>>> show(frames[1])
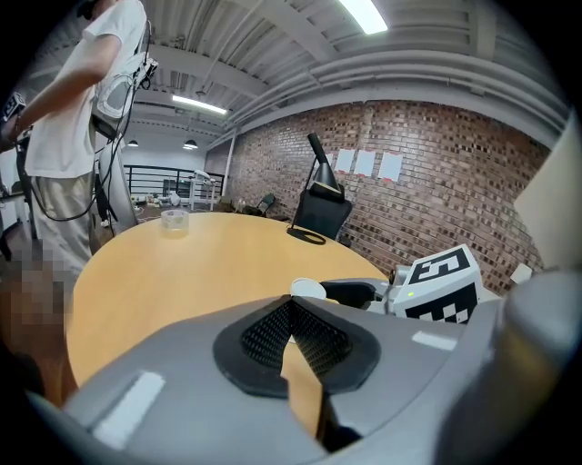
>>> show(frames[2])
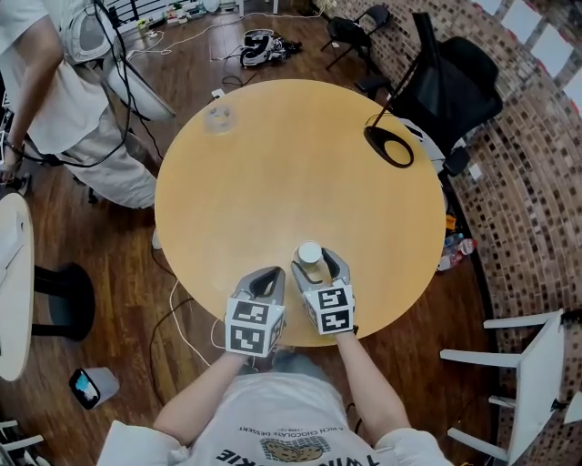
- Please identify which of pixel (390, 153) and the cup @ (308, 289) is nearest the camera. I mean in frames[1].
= cup @ (308, 289)
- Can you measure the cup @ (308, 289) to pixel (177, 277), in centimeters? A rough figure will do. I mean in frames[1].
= 29
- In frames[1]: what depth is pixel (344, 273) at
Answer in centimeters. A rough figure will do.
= 46
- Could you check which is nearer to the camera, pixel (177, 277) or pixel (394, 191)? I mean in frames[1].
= pixel (177, 277)
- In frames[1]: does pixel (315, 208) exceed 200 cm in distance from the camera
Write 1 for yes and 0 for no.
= 0
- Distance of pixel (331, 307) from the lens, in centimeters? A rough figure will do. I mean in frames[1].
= 9
